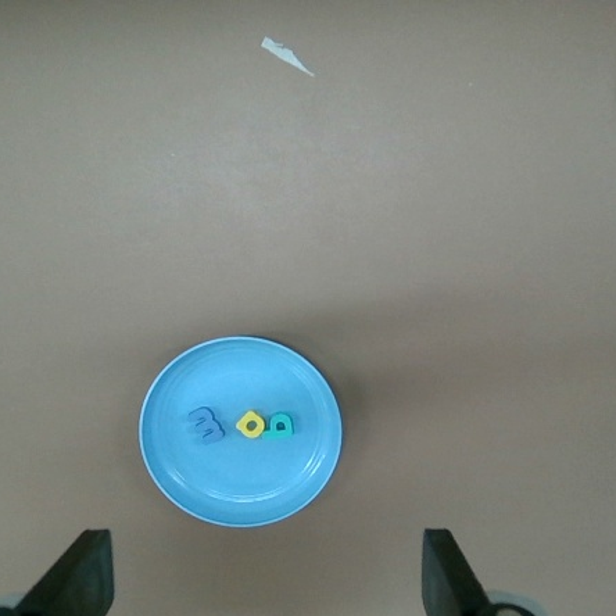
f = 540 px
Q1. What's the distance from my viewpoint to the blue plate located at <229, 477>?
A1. 0.554 meters, roughly.

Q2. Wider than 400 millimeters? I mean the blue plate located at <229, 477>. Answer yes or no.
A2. No.

